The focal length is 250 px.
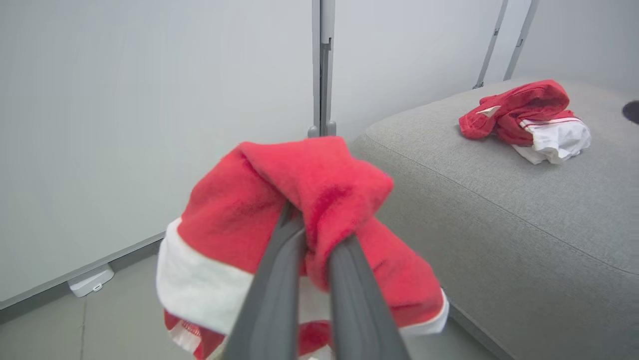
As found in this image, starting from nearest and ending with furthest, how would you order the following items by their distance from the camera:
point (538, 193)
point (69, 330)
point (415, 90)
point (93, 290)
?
1. point (538, 193)
2. point (69, 330)
3. point (93, 290)
4. point (415, 90)

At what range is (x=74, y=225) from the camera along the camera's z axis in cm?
52.1

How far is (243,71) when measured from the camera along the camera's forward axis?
599mm

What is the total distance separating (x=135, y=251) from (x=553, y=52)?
1802mm

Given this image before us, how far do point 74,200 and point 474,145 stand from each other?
82.5 centimetres

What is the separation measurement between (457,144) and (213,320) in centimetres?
48.7

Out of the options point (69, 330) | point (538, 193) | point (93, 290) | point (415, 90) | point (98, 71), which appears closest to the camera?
point (538, 193)

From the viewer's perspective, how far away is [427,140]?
0.486 metres

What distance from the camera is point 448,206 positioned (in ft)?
1.318

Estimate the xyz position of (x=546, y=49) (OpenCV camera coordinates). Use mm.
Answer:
(1040, -557, 1062)

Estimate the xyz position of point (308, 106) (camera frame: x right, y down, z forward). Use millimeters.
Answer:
(-34, -203, 765)

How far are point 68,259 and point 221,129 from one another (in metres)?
0.470

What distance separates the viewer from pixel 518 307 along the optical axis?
0.336 metres

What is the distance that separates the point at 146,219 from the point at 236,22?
0.532 m

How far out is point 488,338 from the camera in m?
0.396

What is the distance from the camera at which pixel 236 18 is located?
0.535 metres

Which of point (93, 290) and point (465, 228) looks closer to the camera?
point (465, 228)

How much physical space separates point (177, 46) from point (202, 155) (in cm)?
25.7

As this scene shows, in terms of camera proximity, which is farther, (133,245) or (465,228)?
(133,245)

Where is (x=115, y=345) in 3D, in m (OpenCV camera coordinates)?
(-0.435, 0.372, 0.490)

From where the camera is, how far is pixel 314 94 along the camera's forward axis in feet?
2.492

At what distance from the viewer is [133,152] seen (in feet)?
1.746

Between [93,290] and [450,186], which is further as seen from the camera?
[93,290]
